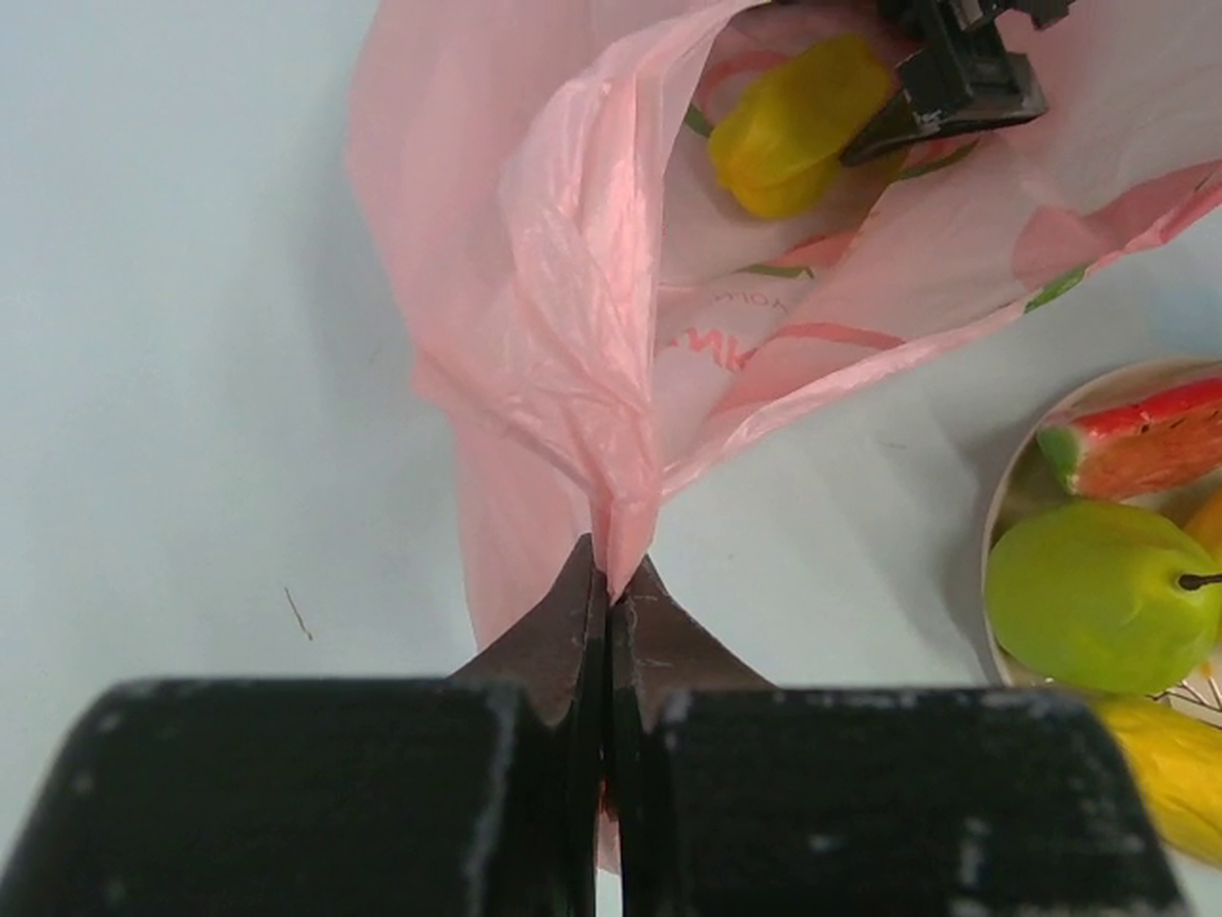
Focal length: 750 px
1. Estimate the physical length of the glossy yellow fruit at 774,151 from the picture. (in mm) Just the number.
90
2. With the gripper opened to 70 mm, will the glossy yellow fruit at 774,151 fit between the fingers? (Y/N)
Y.
3. Which is farther out, the pear at 1100,593 or the pink bag?
pink bag
4. Range to the glossy yellow fruit at 774,151 in mm? Just the number.
318
